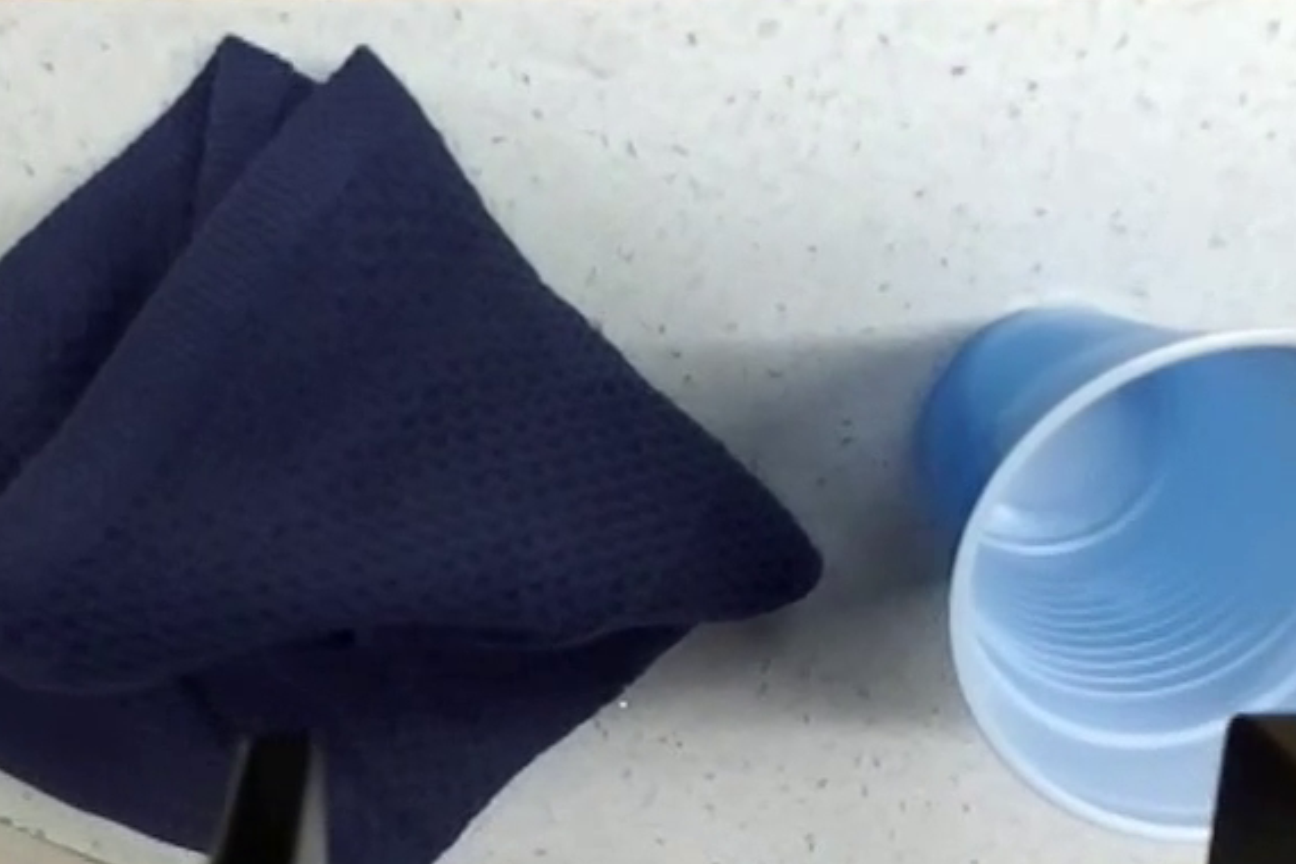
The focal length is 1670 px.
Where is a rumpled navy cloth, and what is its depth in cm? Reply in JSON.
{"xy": [351, 462], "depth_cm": 35.1}
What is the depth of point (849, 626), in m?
0.417
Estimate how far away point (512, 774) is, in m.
0.421
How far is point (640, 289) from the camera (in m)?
0.396
